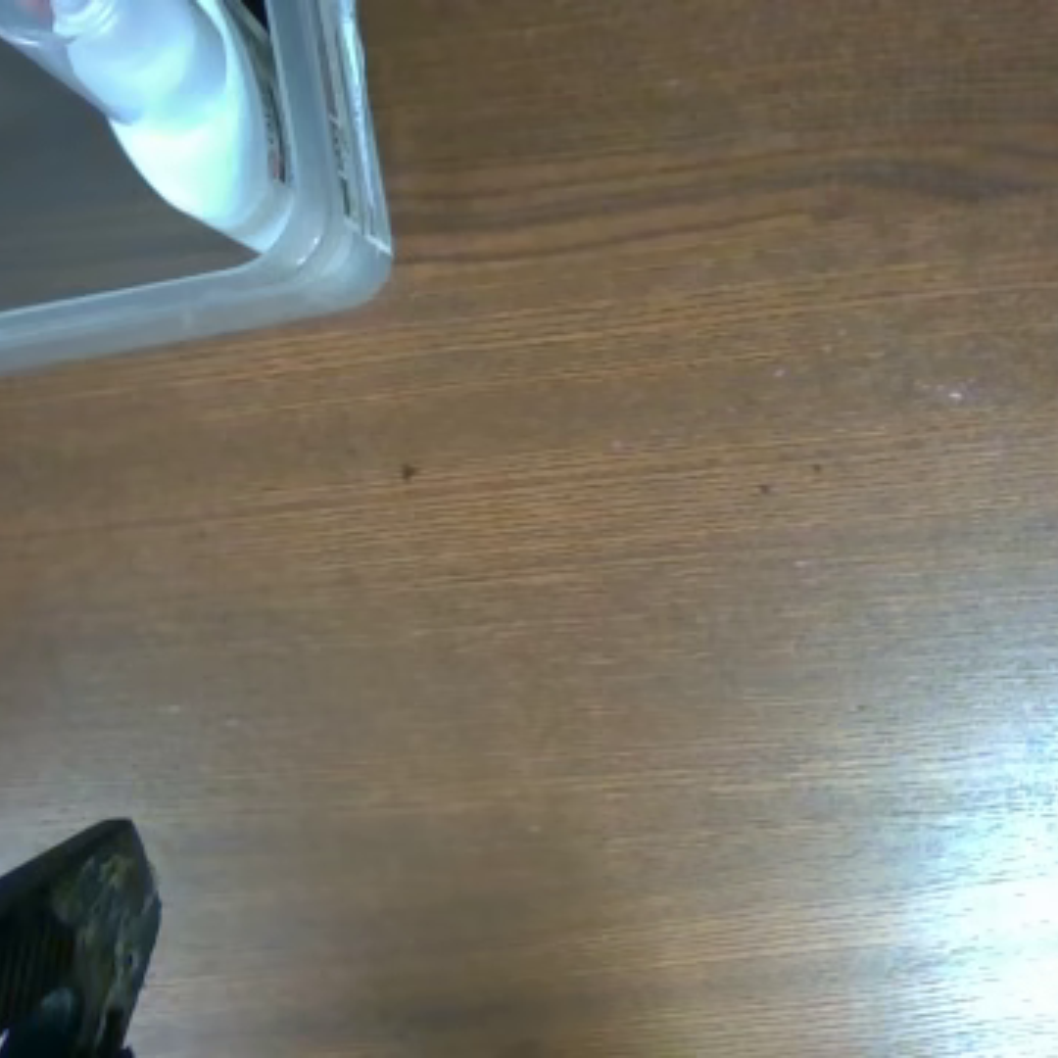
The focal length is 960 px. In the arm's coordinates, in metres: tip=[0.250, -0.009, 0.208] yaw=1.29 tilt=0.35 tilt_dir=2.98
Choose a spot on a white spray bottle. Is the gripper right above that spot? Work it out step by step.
White spray bottle: pixel (168, 60)
Where the gripper would land: (626, 576)
Gap right in the picture ≈ -0.089 m
Gap up in the picture ≈ 0.119 m
Picture right, in the arm's axes = (cos(yaw), sin(yaw)) = (cos(1.29), sin(1.29)) = (0.277, 0.961)
Picture up, in the arm's axes = (-sin(yaw), cos(yaw)) = (-0.961, 0.277)
Move = gap right · picture right + gap up · picture up = -0.089 · (0.277, 0.961) + 0.119 · (-0.961, 0.277) = (-0.139, -0.053) m
Target = tip + move = (0.250, -0.009) + (-0.139, -0.053) = (0.111, -0.062) m
Distance to move = √((-0.139)² + (-0.053)²) = 0.149 m
Lined up (within 0.02 m)? 0.149 ≥ 0.02, so no
